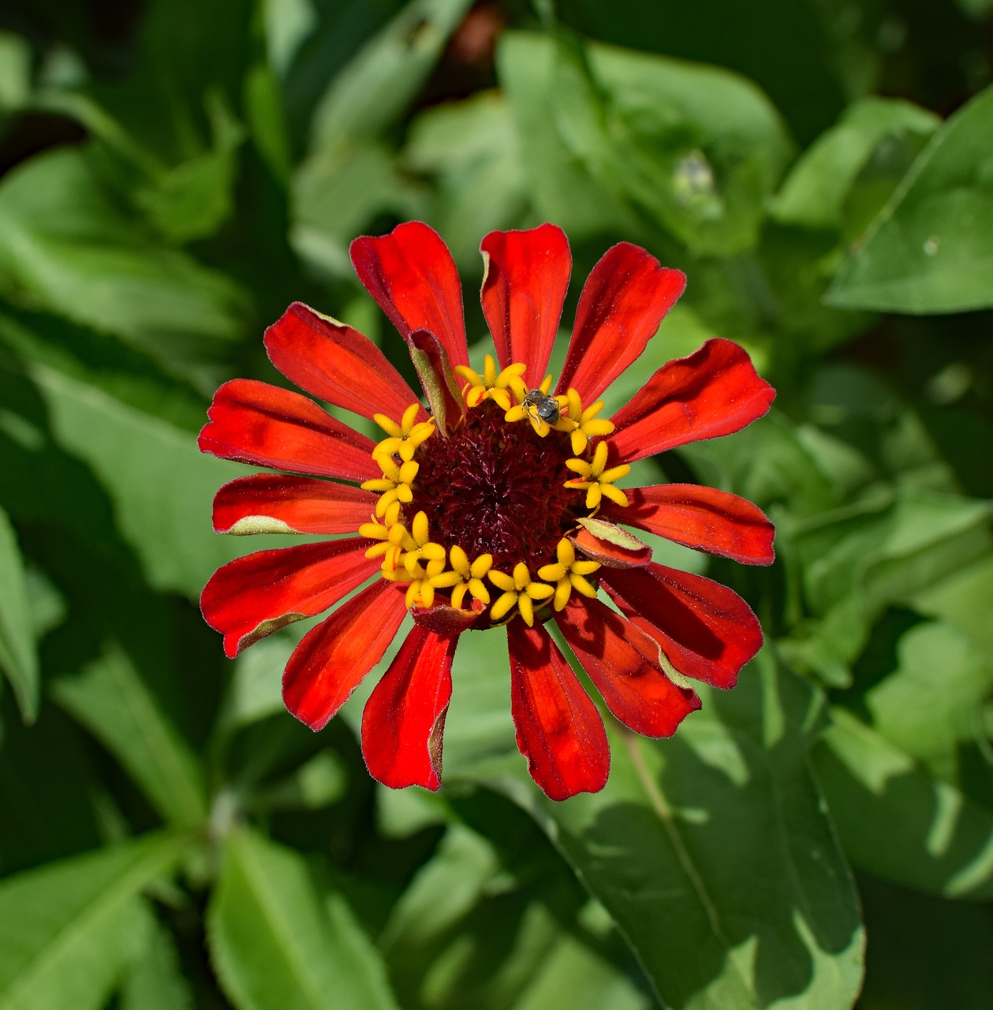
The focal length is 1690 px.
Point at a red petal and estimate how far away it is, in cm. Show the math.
Position in the image: (284, 433)
Edge pixels: (207, 411), (378, 468)
Apparent size = sqrt((378 - 207)^2 + (468 - 411)^2) = 180 px
True size: about 1.9 cm
Distance from the camera = focal length * true size / apparent size = 1690 * 1.9 / 180 = 17.8 cm
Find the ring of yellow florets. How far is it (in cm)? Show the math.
Position in the image: (453, 559)
Edge pixels: (407, 605), (599, 401)
Apparent size = sqrt((599 - 407)^2 + (605 - 401)^2) = 280 px
True size: about 2.9 cm
Distance from the camera = focal length * true size / apparent size = 1690 * 2.9 / 280 = 17.5 cm
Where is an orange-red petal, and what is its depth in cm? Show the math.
Position in the image: (555, 716)
Edge pixels: (519, 621), (581, 791)
Apparent size = sqrt((581 - 519)^2 + (791 - 621)^2) = 181 px
True size: about 1.8 cm
Distance from the camera = focal length * true size / apparent size = 1690 * 1.8 / 181 = 16.8 cm
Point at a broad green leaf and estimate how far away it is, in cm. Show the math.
Position in the image: (648, 137)
Edge pixels: (501, 75), (771, 190)
Apparent size = sqrt((771 - 501)^2 + (190 - 75)^2) = 293 px
True size: about 4.1 cm
Distance from the camera = focal length * true size / apparent size = 1690 * 4.1 / 293 = 23.6 cm
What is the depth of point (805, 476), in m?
0.22
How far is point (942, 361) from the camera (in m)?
0.28
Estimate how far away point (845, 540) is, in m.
0.22
